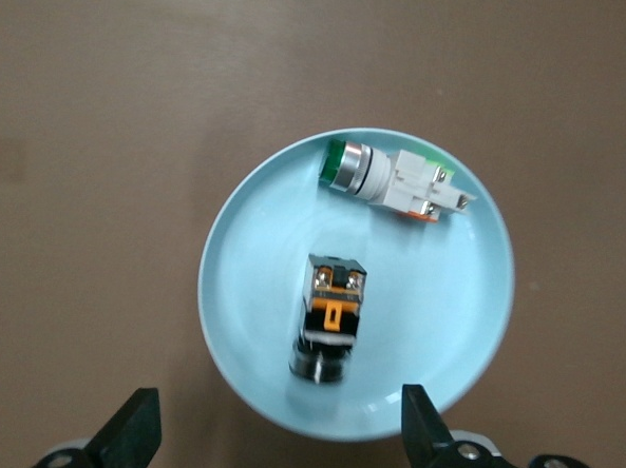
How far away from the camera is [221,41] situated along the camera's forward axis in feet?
0.742

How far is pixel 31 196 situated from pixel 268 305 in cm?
14.6

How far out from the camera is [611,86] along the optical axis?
257 millimetres

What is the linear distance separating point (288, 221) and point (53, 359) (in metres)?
0.160

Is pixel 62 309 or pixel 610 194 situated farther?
pixel 610 194

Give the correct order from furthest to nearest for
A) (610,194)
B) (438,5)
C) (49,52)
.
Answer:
1. (610,194)
2. (438,5)
3. (49,52)

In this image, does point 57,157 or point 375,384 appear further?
point 375,384

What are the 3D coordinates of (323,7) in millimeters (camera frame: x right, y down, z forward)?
(6, -127, 231)

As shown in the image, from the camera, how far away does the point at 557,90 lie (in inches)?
9.96

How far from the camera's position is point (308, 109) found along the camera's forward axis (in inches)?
9.32

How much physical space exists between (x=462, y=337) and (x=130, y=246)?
210mm

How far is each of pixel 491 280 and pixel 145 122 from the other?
0.224m

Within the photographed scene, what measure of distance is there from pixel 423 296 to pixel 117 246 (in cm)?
18.5

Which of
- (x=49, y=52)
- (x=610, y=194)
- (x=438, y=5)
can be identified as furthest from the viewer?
(x=610, y=194)

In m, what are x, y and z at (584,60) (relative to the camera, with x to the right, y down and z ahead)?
(0.167, -0.107, 0.253)

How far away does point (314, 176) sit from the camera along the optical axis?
0.238m

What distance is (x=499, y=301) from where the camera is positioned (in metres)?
0.249

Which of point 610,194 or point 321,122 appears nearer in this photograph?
point 321,122

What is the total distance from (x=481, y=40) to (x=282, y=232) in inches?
6.47

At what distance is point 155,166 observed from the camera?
230 millimetres

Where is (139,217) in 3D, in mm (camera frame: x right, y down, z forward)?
(-99, -9, 232)

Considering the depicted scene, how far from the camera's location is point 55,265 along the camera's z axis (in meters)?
0.229

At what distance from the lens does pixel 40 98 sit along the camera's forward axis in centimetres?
21.8
